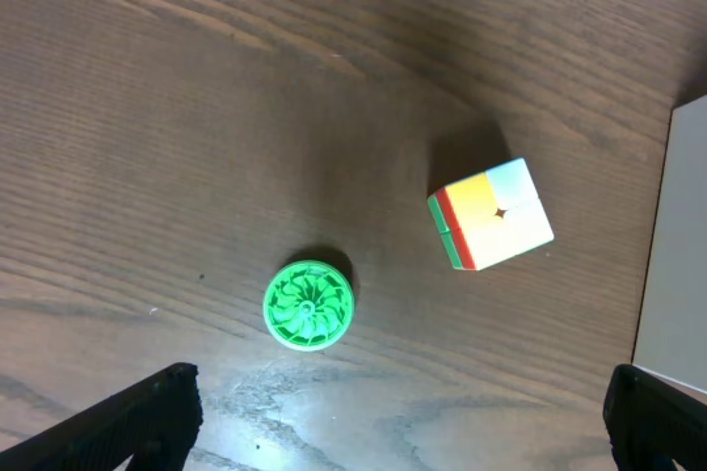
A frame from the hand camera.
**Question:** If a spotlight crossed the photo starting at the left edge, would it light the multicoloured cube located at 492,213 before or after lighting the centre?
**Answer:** After

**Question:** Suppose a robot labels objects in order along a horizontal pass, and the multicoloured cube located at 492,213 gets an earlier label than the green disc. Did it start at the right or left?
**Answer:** Right

